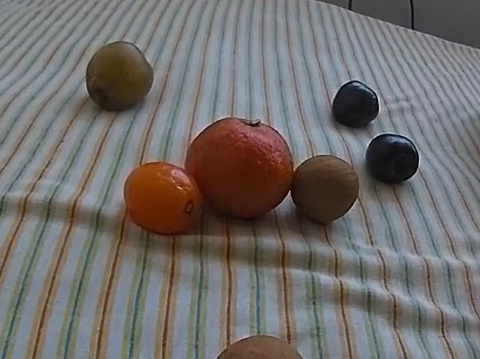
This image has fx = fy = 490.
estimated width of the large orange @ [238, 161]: 35 millimeters
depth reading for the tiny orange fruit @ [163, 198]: 158 millimeters
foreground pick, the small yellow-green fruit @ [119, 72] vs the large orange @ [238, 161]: The large orange
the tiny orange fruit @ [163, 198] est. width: 26 millimeters
